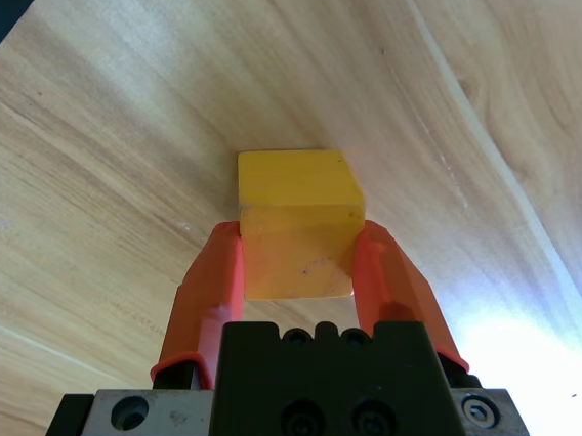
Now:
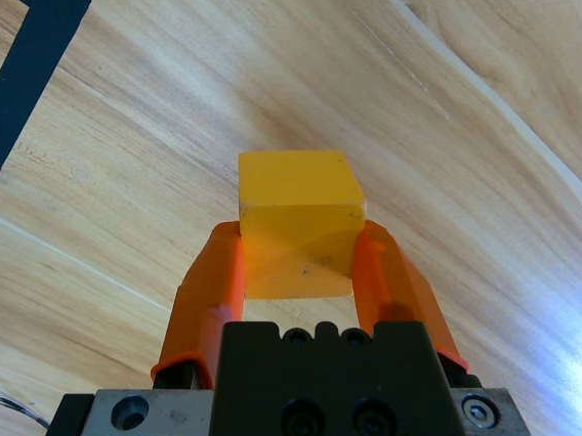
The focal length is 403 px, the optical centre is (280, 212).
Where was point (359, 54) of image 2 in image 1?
[389, 127]
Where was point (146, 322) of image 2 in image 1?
[72, 384]
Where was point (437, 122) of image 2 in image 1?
[453, 209]
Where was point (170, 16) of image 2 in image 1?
[155, 42]
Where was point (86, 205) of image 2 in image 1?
[3, 258]
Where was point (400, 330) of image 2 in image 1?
on the gripper
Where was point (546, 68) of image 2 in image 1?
[576, 168]
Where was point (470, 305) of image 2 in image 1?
hidden
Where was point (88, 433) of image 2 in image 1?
on the gripper
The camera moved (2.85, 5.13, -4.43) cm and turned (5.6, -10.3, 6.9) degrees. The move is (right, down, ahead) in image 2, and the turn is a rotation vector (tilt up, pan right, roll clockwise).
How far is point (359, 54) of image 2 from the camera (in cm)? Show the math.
Match in image 1: (389, 127)
Lens distortion: small
With the camera's turn undone = (389, 127) rotated by (-5.6, 10.3, -6.9) degrees = (459, 146)
Shift in x = 459 - 359 = 100 px
Pixels from centre = 459 - 280 = 179 px
Depth = (focal length * move right - pixels from centre * move ahead) / shift = (403 * 2.85 - 179 * (-4.43)) / 100 = (1148.55 - (-792.97)) / 100 = 1941.52 / 100 = 19.4 cm
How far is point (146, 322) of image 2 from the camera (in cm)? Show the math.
Match in image 1: (72, 384)
Lens distortion: small
With the camera's turn undone = (72, 384) rotated by (-5.6, 10.3, -6.9) degrees = (172, 438)
Shift in y = 438 - 322 = 116 px
Pixels from centre = 438 - 212 = 226 px
Depth = (focal length * move down - pixels from centre * move ahead) / shift = (403 * 5.13 - 226 * (-4.43)) / 116 = (2067.39 - (-1001.18)) / 116 = 3068.57 / 116 = 26.5 cm
